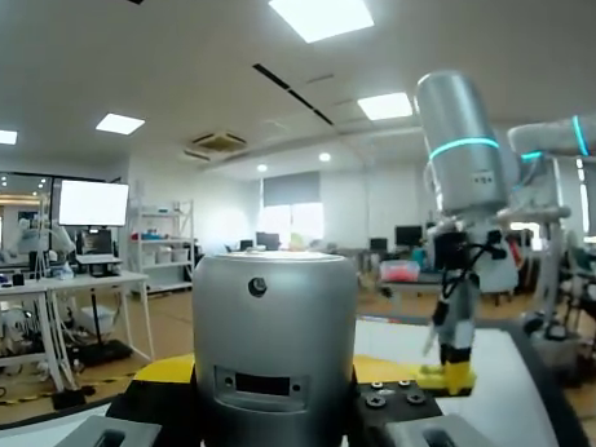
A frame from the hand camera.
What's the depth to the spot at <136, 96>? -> The depth of the spot at <136, 96> is 8.1 feet.
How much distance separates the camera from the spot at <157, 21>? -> The range from the camera to the spot at <157, 21> is 4.7 feet.
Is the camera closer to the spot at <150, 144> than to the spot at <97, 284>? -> Nope.
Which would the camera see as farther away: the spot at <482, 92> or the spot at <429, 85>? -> Of the spot at <482, 92> and the spot at <429, 85>, the more distant from the viewpoint is the spot at <482, 92>.
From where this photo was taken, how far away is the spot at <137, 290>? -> The depth of the spot at <137, 290> is 13.9 feet.
